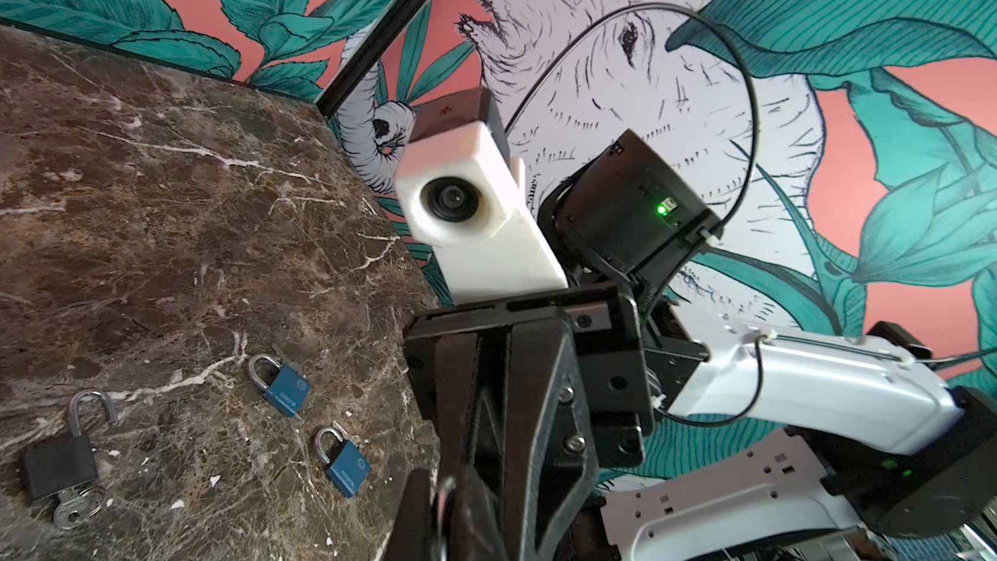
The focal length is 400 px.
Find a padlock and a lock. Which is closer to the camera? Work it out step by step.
Padlock: at (347, 470), depth ≈ 38.6 cm
Lock: at (60, 470), depth ≈ 24.4 cm
Compare the depths: 24.4 < 38.6
Closer to the camera: lock
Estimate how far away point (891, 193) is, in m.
0.521
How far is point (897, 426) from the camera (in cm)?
25.5
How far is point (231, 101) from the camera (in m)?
0.587
